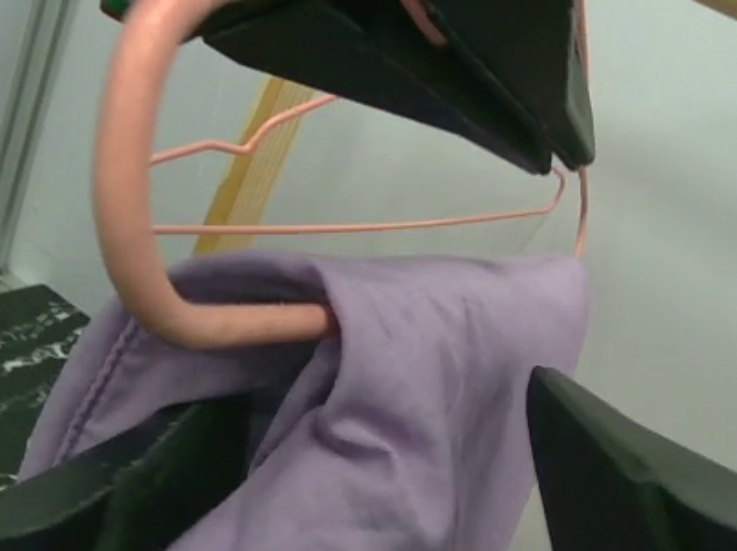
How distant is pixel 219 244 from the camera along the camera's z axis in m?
0.491

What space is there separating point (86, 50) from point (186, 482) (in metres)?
0.785

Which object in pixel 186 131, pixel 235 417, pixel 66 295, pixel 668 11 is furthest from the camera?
pixel 66 295

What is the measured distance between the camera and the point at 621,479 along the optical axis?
90 millimetres

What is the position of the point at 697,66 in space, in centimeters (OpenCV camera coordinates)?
(26.0, -16.5, 55.5)

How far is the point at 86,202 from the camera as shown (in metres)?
0.838

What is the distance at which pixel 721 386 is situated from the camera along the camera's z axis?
0.586 m

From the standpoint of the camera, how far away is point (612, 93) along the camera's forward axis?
0.582 meters

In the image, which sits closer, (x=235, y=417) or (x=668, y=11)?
(x=235, y=417)

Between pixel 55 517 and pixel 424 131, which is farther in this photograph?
pixel 424 131

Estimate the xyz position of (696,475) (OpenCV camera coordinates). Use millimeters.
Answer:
(41, 25, 86)

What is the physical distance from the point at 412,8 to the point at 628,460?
0.067m

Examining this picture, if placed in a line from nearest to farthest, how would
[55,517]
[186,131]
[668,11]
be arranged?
[55,517] < [668,11] < [186,131]

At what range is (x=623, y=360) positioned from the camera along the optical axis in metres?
0.615

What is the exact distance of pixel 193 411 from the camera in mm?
117

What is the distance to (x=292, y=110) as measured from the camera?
466 mm

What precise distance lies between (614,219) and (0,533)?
58.8 cm

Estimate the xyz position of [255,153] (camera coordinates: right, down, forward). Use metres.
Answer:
(-0.073, -0.079, 0.465)

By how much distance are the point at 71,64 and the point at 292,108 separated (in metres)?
0.449

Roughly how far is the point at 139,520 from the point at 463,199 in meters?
0.577

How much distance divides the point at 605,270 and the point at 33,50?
63.7 cm

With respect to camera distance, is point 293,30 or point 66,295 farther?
point 66,295

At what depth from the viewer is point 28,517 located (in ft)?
0.246
